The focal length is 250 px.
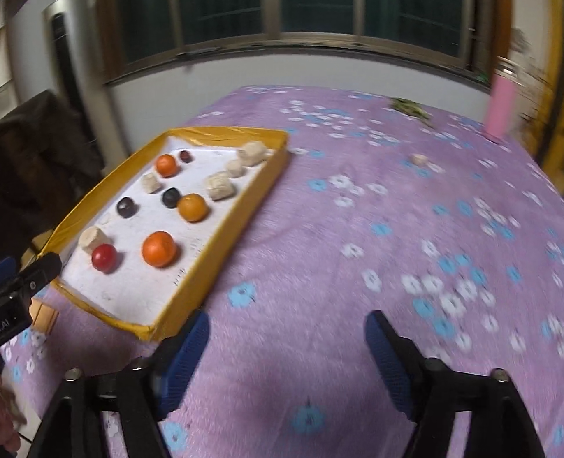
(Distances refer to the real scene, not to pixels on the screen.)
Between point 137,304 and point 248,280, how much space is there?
0.11 metres

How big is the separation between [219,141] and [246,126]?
0.10m

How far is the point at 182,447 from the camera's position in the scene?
11.1 cm

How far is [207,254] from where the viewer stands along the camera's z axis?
18.9 centimetres

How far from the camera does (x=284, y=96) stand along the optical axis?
578 millimetres

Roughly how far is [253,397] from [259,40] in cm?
160.4

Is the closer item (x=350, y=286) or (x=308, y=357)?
(x=308, y=357)

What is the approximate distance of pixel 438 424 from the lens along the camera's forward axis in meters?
0.04

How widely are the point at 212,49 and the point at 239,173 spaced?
134.4 centimetres

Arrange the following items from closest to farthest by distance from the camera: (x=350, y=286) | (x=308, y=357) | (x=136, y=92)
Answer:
(x=308, y=357), (x=350, y=286), (x=136, y=92)

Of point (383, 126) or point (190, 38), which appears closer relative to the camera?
point (383, 126)

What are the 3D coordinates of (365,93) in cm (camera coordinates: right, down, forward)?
(23.8, -39.5, 62.8)

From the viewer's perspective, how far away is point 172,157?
336mm

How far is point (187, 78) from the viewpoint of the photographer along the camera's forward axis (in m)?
1.32

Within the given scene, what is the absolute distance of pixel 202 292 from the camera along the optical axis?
18.9cm

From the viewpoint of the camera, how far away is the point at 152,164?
37.6cm

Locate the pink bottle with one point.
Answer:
(500, 108)

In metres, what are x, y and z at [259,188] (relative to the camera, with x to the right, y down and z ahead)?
(-0.024, -0.044, 0.268)
